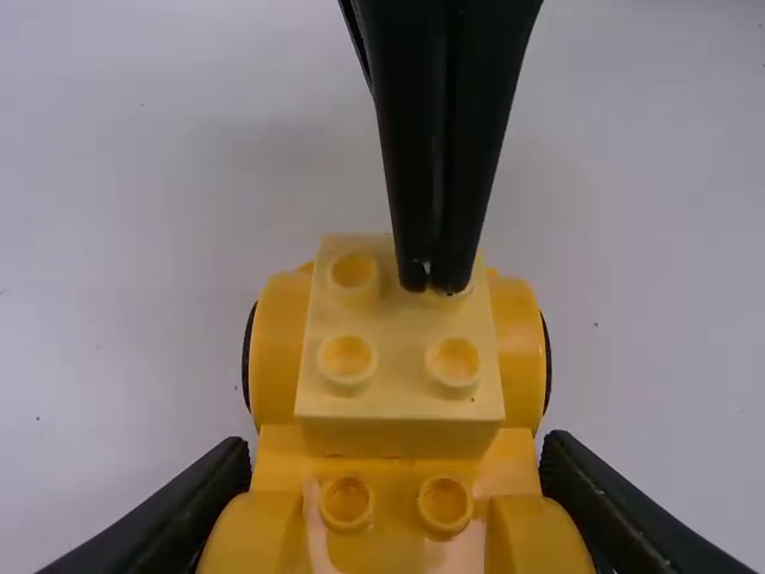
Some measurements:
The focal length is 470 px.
Input: Hey, is the pale yellow brick near (401, 376) within 4.7 centimetres of your fingertips right now?
Output: Yes.
